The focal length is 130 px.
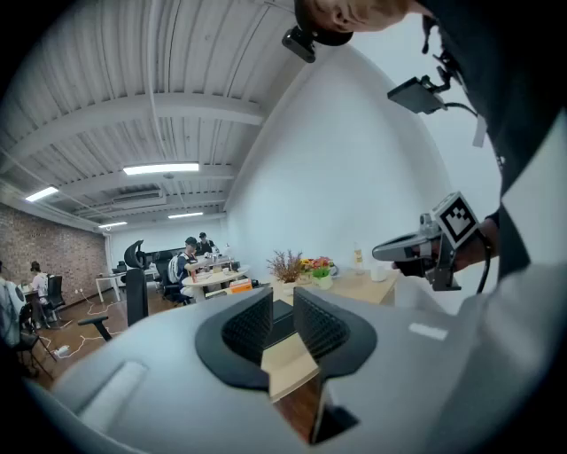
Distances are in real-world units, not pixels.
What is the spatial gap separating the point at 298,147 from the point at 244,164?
1.556m

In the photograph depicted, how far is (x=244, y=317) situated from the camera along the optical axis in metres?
0.070

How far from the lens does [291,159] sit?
1.483 meters

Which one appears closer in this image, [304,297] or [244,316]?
[244,316]

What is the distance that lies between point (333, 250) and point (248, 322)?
1234mm

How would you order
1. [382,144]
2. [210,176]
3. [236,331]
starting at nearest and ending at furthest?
[236,331]
[382,144]
[210,176]

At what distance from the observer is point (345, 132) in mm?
896

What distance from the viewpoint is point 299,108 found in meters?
1.220

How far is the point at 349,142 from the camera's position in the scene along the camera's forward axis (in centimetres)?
88.8

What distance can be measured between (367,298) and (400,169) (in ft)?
2.546

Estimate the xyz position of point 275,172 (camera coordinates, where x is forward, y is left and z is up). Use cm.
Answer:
(182.4, 11.7, 74.7)

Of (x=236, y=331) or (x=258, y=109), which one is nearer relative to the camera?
(x=236, y=331)

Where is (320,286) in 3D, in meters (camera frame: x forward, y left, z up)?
(0.740, -0.220, -0.370)

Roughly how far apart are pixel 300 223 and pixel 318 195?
407mm

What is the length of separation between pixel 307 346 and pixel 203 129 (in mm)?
2775

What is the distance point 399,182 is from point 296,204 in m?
1.043

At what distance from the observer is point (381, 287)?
575 millimetres

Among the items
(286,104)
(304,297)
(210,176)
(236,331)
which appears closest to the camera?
(236,331)

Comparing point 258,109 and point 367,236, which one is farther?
point 258,109

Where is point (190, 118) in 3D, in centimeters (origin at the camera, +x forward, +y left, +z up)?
(146.6, 140.6, 162.4)

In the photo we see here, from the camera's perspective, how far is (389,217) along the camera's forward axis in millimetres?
754

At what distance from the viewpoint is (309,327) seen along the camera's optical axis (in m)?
0.088

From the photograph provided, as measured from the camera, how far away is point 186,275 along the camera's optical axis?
5.707ft
